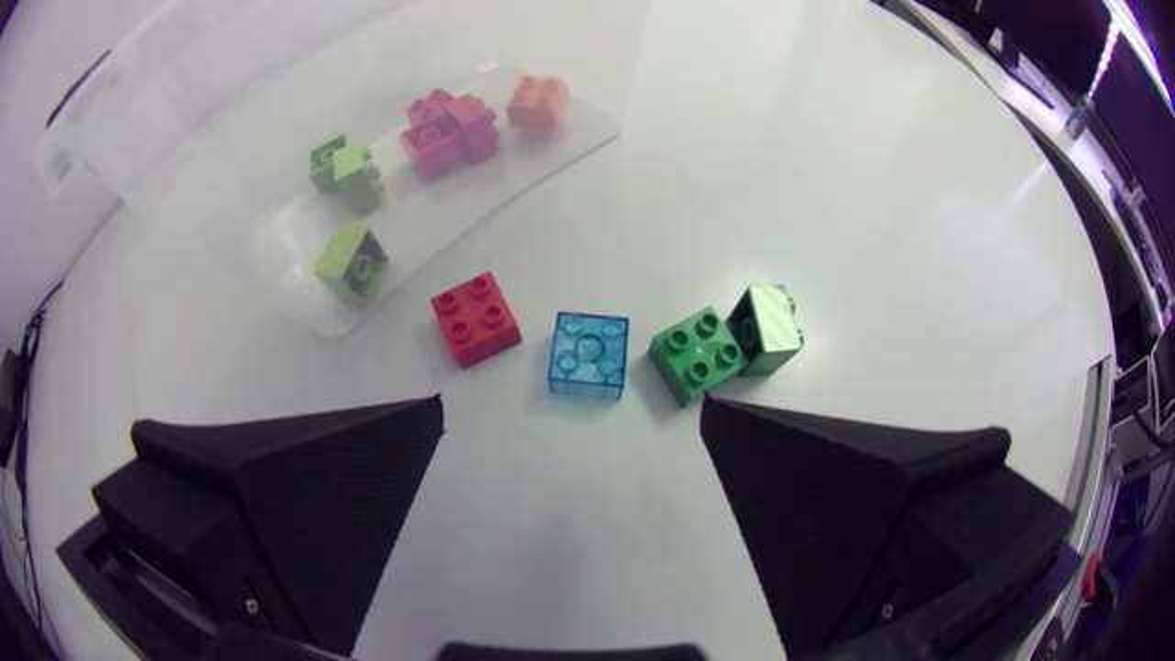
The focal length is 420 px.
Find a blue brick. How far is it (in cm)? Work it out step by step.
Location: (590, 342)
Edge pixels: (552, 351), (625, 359)
Span in the image = √((625 - 552)² + (359 - 351)²) = 73 px
Physical span ≈ 3.0 cm
Distance = focal length · physical span / span in the image = 420 · 3.0 / 73 = 17.3 cm
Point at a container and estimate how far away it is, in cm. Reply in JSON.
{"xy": [234, 166], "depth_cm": 10.2}
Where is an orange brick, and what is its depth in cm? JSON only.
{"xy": [537, 107], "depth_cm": 19.0}
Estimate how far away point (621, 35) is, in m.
0.19
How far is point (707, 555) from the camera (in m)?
0.14
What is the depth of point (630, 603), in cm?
13.7
